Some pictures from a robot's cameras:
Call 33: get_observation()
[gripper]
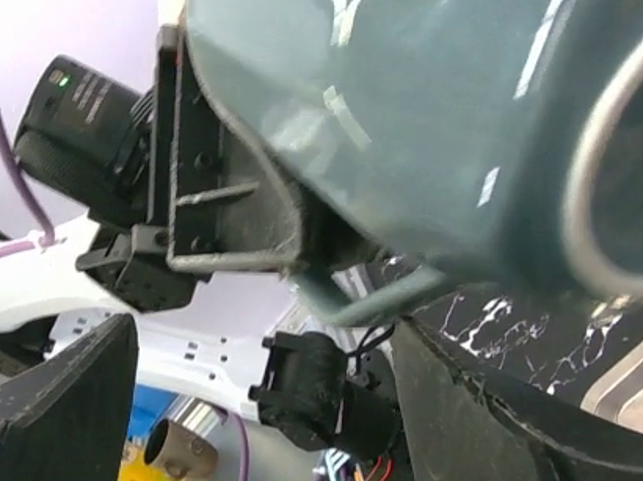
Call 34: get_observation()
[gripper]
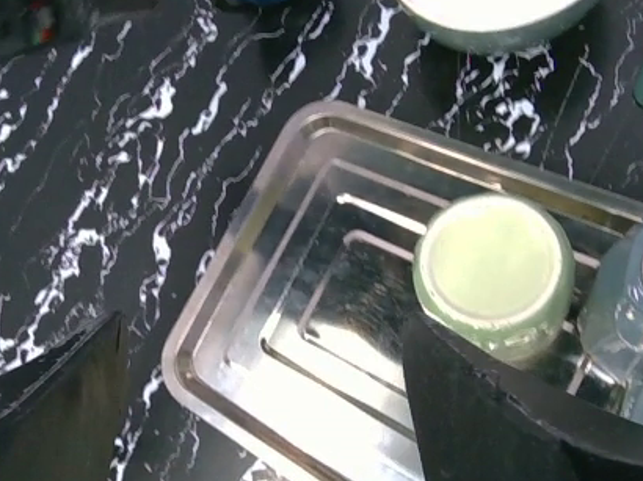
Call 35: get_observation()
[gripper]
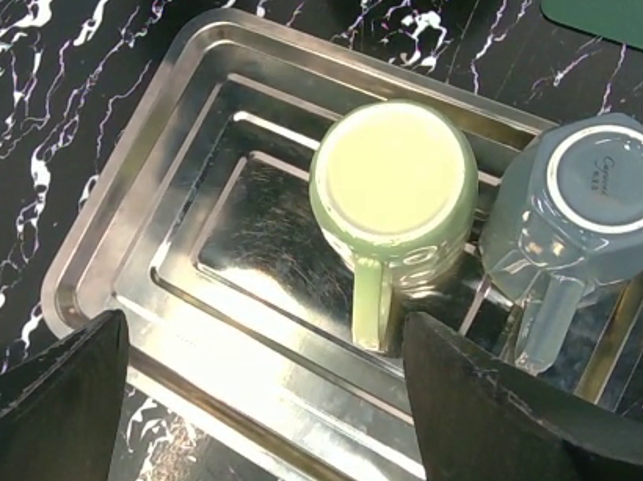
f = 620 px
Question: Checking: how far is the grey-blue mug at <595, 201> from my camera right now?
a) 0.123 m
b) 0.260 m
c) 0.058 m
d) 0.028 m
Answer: b

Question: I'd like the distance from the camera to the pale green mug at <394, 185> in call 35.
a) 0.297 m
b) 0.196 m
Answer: a

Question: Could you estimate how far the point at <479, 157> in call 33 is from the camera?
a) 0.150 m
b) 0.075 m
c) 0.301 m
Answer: b

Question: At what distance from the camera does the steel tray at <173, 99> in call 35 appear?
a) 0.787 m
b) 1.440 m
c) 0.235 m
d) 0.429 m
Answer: d

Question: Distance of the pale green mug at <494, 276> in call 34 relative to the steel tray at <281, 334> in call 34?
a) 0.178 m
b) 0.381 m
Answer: a

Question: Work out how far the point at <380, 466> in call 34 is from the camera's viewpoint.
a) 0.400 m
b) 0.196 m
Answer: a

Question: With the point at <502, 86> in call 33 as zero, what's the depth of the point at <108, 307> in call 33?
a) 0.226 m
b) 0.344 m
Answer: b

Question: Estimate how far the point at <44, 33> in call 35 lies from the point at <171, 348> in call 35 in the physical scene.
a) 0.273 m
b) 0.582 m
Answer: a

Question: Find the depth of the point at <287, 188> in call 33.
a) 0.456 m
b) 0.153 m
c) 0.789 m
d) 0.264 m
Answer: b

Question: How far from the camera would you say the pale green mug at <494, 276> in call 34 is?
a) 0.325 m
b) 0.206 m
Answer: a

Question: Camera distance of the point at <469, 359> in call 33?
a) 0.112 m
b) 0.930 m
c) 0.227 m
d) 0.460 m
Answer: a

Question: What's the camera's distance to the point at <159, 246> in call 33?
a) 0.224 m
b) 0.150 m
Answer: a

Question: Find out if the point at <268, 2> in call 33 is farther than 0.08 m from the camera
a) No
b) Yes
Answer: b

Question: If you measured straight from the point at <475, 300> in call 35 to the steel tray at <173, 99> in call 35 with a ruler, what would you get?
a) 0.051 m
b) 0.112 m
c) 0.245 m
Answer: c

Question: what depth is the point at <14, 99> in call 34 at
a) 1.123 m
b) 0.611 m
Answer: b

